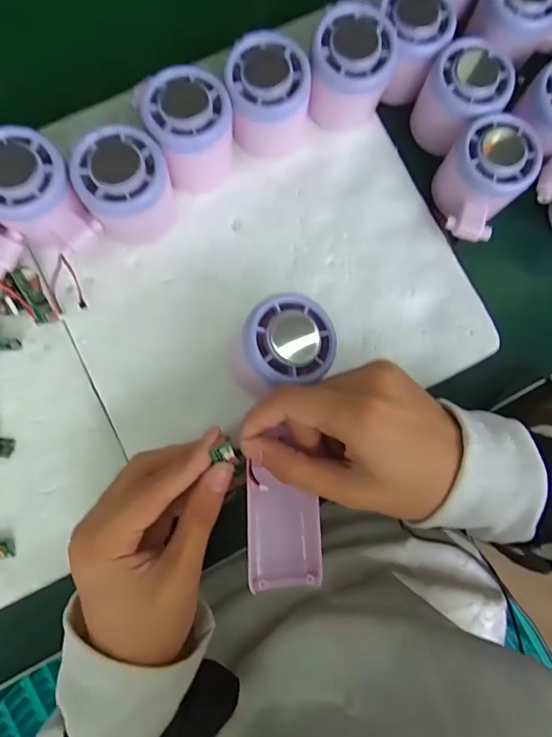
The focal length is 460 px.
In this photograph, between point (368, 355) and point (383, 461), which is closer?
point (383, 461)

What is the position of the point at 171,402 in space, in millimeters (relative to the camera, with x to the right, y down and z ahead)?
(-72, 23, 316)

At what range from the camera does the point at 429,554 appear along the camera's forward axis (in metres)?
0.435

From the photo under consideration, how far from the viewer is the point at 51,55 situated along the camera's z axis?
0.734 m

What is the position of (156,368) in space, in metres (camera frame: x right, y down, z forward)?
(-0.083, 0.000, 0.318)

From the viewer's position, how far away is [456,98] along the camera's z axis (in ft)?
1.014

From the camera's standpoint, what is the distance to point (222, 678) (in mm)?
289

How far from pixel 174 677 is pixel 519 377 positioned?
0.976ft

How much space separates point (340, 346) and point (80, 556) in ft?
0.672

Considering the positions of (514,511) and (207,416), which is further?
(207,416)

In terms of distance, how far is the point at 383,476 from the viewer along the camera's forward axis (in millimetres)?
228

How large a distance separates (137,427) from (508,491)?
0.229 metres

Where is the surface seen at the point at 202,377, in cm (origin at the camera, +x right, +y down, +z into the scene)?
(-5.1, 0.6, 31.6)

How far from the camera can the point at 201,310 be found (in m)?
0.319

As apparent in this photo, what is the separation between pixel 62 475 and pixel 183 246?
0.575ft

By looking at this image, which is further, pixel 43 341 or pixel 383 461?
pixel 43 341

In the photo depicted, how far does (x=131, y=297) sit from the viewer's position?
320 mm

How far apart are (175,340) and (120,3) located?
718mm

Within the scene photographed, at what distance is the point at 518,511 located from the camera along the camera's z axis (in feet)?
0.797

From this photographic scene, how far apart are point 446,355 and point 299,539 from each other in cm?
16.5

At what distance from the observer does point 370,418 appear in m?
0.224
